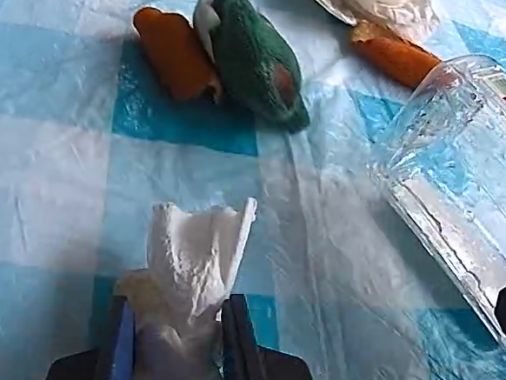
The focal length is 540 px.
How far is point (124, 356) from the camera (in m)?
0.099
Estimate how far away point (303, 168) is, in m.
0.197
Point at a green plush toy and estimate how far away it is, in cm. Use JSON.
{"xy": [256, 65], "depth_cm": 17.7}
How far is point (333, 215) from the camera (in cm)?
18.6
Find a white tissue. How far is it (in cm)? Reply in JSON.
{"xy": [175, 296], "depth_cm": 12.2}
